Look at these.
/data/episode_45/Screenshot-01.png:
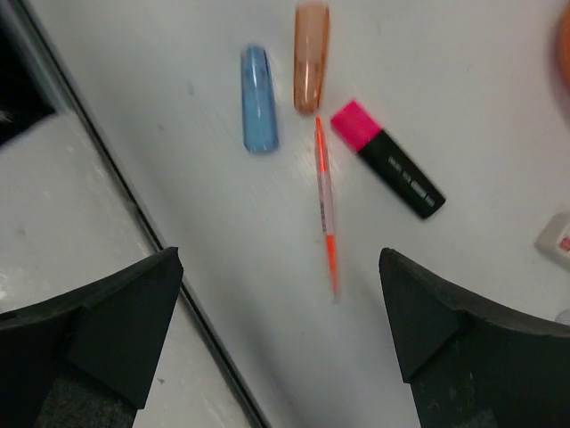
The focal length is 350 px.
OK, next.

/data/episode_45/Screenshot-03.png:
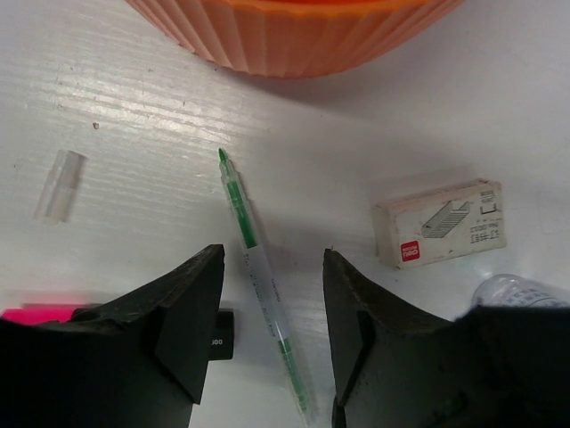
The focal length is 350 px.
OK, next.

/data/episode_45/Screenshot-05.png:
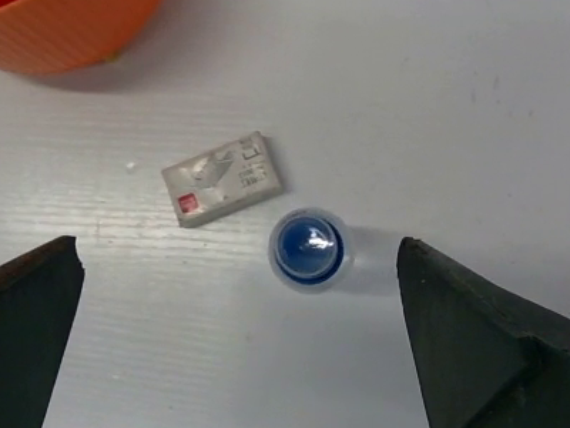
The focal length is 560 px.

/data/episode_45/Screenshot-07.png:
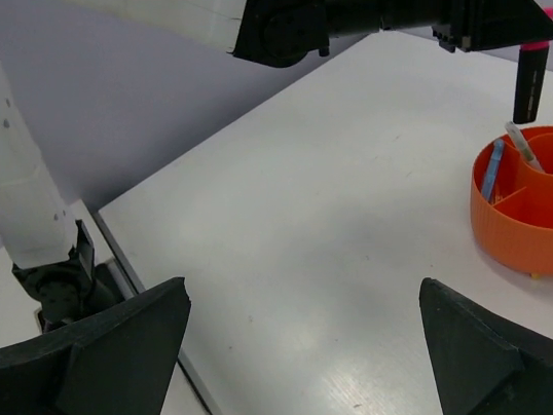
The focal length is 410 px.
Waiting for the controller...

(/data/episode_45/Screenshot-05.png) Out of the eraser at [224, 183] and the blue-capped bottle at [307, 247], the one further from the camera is the eraser.
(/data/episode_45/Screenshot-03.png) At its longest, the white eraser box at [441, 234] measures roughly 5.6 centimeters.
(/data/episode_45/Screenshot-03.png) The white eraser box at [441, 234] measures 3.1 centimeters across.
